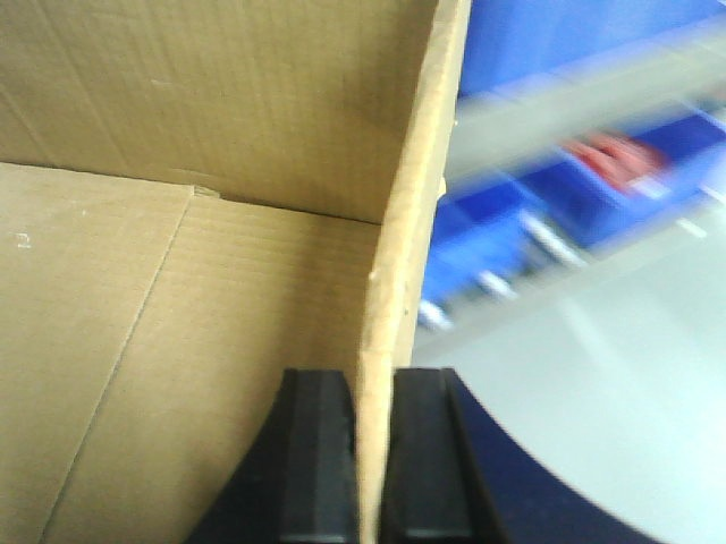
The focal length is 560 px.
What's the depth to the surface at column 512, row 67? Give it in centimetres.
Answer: About 57.8 cm.
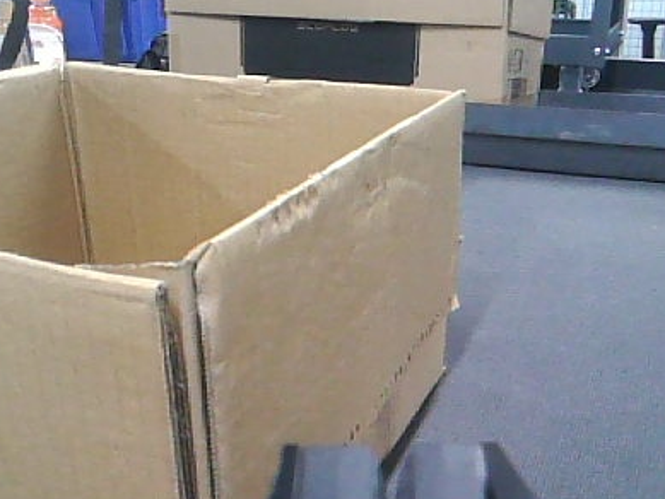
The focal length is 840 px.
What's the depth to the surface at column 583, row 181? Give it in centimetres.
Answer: About 95.4 cm.
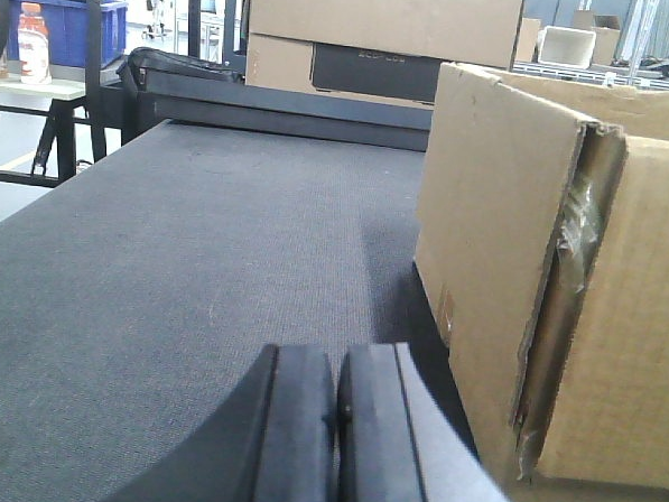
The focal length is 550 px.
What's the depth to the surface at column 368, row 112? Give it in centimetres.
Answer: About 105.5 cm.
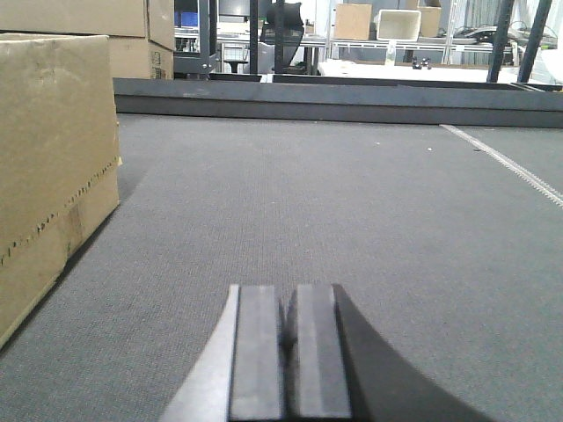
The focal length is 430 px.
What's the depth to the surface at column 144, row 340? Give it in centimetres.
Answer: About 31.9 cm.
